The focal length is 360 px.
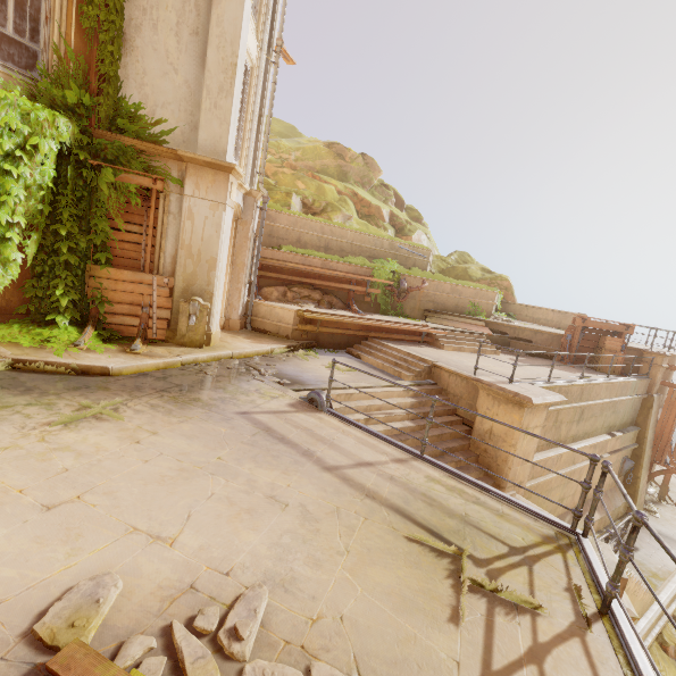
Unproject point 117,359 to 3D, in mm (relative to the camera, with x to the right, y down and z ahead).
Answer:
(-4373, 423, 7173)

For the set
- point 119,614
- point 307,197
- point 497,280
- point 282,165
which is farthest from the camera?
point 282,165

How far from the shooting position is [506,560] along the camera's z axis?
12.4 feet

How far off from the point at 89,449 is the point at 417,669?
4086mm

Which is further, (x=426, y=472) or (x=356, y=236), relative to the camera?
(x=356, y=236)

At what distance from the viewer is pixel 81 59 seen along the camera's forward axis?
7395 mm

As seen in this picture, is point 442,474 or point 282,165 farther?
point 282,165

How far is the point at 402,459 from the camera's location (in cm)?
554

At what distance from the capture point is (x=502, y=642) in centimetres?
285

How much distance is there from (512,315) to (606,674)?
20665mm

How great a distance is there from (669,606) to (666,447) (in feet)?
20.9

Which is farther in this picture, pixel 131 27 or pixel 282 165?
pixel 282 165

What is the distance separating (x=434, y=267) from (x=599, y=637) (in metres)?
22.2

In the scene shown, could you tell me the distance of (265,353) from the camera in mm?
10367

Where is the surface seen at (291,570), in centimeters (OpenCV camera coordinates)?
(-40, 200, 315)

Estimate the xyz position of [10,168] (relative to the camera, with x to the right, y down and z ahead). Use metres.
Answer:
(-6.01, -3.12, 6.58)

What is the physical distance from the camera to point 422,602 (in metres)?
3.07

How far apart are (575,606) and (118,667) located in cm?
367

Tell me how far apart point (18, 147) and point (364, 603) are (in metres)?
9.23

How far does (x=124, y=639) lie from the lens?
237 centimetres

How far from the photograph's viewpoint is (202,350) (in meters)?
8.95

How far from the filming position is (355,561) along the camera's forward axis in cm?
338

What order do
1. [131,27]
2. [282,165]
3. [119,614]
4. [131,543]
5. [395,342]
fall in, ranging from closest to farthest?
[119,614] → [131,543] → [131,27] → [395,342] → [282,165]
